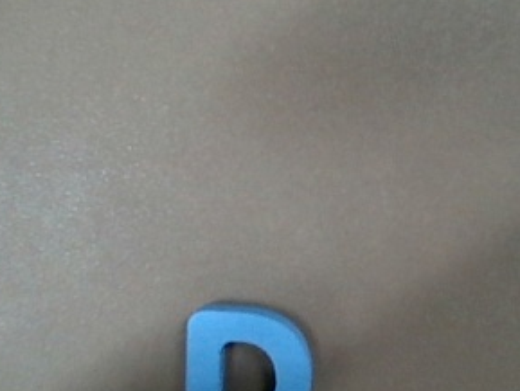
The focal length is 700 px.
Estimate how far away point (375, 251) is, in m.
0.161
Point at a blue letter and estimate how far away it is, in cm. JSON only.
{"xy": [220, 325], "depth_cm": 15.8}
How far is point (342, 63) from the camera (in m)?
0.155
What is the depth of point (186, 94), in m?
0.158
